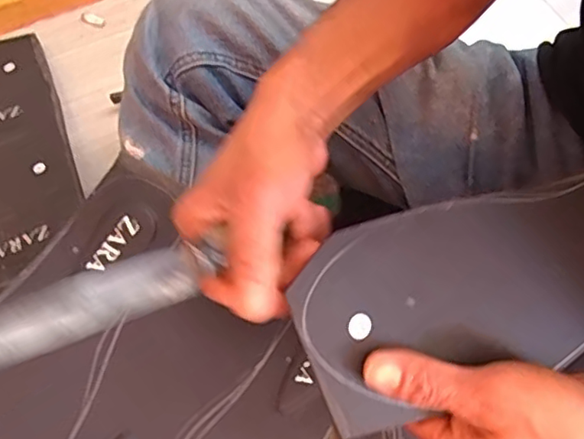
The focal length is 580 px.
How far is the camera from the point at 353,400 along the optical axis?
0.268 meters

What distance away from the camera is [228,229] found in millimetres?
284

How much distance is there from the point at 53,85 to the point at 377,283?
489 millimetres

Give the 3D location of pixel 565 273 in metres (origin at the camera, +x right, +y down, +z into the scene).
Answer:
(0.142, 0.028, 0.287)

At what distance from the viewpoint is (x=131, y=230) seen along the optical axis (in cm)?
43.5

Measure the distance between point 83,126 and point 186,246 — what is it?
41.2cm

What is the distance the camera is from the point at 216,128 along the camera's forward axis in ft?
1.515

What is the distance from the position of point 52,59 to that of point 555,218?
57.7 cm

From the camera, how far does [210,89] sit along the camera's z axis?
0.442 meters

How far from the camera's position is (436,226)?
28.5 centimetres

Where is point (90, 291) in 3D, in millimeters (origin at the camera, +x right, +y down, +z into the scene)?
(-82, 29, 246)

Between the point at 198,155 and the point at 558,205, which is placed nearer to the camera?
the point at 558,205

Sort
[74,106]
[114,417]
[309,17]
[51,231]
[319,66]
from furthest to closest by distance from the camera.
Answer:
[74,106], [51,231], [309,17], [114,417], [319,66]

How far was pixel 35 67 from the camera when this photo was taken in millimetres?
654

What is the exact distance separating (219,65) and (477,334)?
10.98 inches

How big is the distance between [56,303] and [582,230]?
0.252m

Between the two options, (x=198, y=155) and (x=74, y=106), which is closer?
(x=198, y=155)

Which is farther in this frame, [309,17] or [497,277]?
[309,17]

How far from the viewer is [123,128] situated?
1.561ft

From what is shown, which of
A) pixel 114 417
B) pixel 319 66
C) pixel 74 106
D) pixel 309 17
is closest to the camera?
pixel 319 66

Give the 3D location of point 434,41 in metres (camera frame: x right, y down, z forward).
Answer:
(0.092, -0.115, 0.366)

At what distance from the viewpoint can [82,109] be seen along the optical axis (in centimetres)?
64.7

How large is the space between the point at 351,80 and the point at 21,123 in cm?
40.3
